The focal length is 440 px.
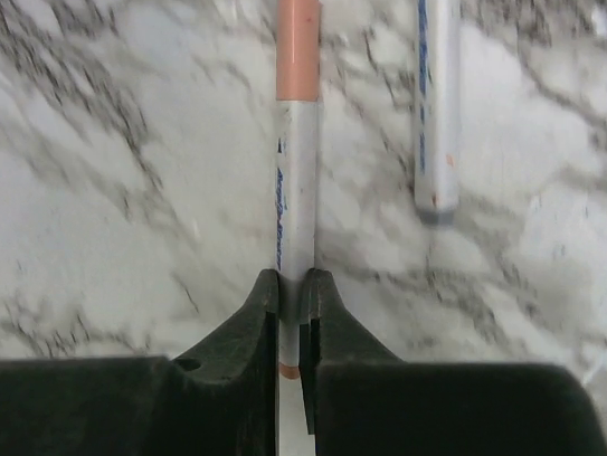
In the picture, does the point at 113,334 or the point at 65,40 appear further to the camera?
the point at 113,334

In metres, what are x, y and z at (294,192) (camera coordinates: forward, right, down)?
(0.134, -0.003, -0.011)

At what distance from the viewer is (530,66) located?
128mm

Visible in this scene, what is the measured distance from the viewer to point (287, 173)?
0.437ft

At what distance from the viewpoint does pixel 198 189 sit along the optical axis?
151 mm

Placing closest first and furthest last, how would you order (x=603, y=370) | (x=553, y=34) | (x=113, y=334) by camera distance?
1. (x=553, y=34)
2. (x=603, y=370)
3. (x=113, y=334)

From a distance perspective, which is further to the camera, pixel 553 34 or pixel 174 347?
pixel 174 347

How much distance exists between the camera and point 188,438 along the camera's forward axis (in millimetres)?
39

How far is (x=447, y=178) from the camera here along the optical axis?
129mm

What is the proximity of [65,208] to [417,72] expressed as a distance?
12.9cm

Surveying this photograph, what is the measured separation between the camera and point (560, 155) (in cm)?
13.3

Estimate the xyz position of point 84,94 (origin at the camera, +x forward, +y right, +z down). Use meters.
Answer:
(0.148, -0.073, -0.045)

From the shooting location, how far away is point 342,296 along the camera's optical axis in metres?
0.15

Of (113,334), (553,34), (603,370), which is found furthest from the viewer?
(113,334)

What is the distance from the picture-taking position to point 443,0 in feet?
0.39

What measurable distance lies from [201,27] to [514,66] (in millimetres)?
97

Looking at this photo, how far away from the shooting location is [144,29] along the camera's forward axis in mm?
140

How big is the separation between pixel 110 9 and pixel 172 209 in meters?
0.07

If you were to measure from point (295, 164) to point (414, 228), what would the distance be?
4.5 cm

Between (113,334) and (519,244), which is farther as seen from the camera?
(113,334)

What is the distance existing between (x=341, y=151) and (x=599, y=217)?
85 mm

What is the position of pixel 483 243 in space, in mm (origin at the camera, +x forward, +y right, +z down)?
(143, 59, 5)

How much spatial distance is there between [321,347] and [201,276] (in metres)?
0.09
